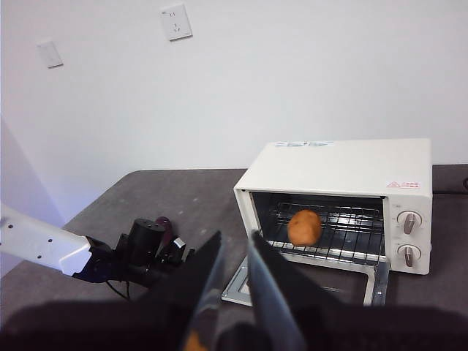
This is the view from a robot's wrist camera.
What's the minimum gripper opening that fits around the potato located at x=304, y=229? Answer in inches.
~2.6 in
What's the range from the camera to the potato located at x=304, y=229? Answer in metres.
~0.664 m
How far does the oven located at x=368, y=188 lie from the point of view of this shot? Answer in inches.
~22.6 in
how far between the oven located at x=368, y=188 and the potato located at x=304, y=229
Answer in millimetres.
~156 mm
